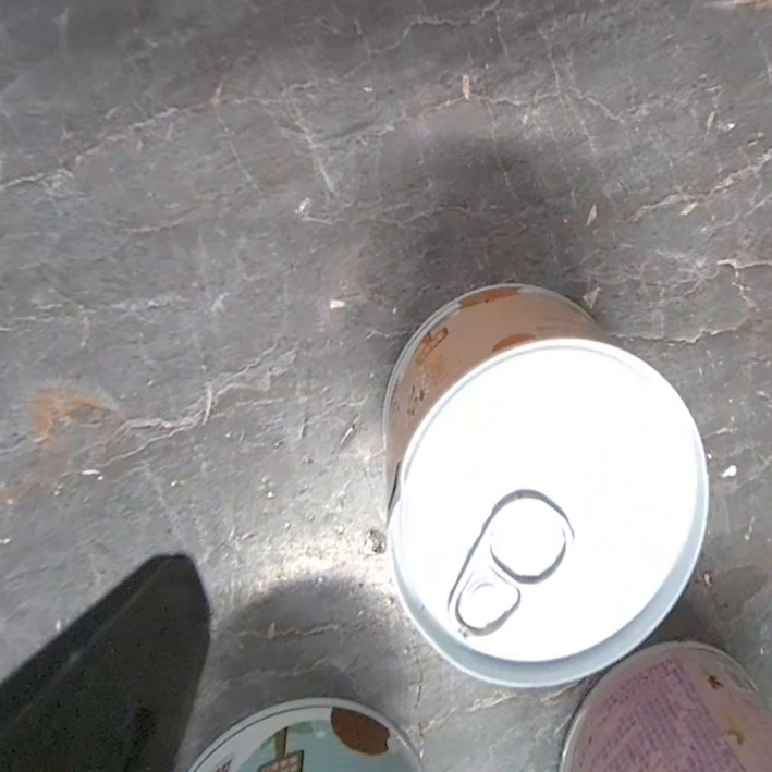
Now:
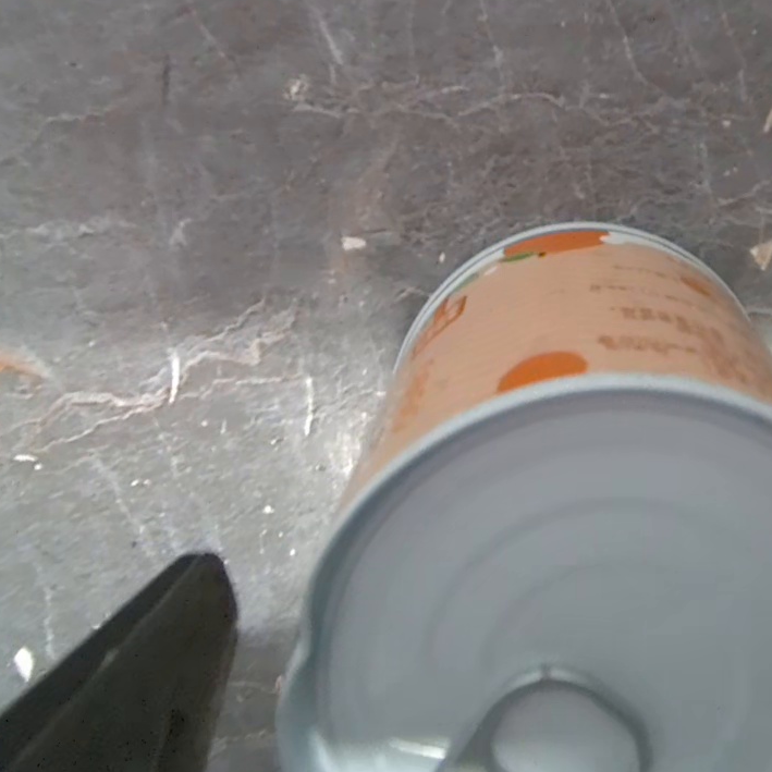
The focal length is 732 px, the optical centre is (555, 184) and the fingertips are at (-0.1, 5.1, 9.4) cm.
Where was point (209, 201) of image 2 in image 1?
[241, 281]
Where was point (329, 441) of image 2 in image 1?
[315, 441]
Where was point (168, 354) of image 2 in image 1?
[205, 387]
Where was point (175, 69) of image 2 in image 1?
[224, 196]
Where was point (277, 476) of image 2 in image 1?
[278, 469]
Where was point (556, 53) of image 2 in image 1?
[465, 182]
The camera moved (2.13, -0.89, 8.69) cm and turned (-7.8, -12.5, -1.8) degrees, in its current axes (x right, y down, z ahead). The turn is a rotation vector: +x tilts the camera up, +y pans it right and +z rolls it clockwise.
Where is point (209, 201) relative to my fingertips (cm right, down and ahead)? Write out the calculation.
In image 1: (241, 281)
Lens distortion: small
Corrected for the turn = (241, 281) rotated by (7.8, 12.5, 1.8) degrees = (417, 171)
Shift in x = 417 - 209 = 208 px
Pixels from centre = 417 - 555 = -138 px
Depth = (focal length × move right - pixels from centre × move ahead) / shift = (732 × 2.13 - (-138) × 8.69) / 208 = (1559.16 - (-1199.22)) / 208 = 2758.38 / 208 = 13.3 cm
Right of the camera = (x - centre x) × depth / focal length = (209 - 555) × 13.3 / 732 = -6.3 cm
Down from the camera = (y - centre y) × depth / focal length = (201 - 184) × 13.3 / 732 = 0.3 cm
From the fingertips = (right, down, depth) - fingertips = (-6.3, 0.3, 13.3) - (-0.1, 5.1, 9.4) = (-6.2, -4.8, 3.9) cm
Between the fingers? no
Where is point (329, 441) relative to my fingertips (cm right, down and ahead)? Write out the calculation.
In image 1: (315, 441)
Lens distortion: small
Corrected for the turn = (315, 441) rotated by (7.8, 12.5, 1.8) degrees = (482, 320)
Shift in x = 482 - 329 = 153 px
Pixels from centre = 482 - 555 = -73 px
Depth = (focal length × move right - pixels from centre × move ahead) / shift = (732 × 2.13 - (-73) × 8.69) / 153 = (1559.16 - (-634.37)) / 153 = 2193.53 / 153 = 14.3 cm
Right of the camera ≈ -4.4 cm
Down from the camera ≈ 4.7 cm
From the fingertips = (right, down, depth) - fingertips = (-4.4, 4.7, 14.3) - (-0.1, 5.1, 9.4) = (-4.3, -0.4, 4.9) cm
Between the fingers? no
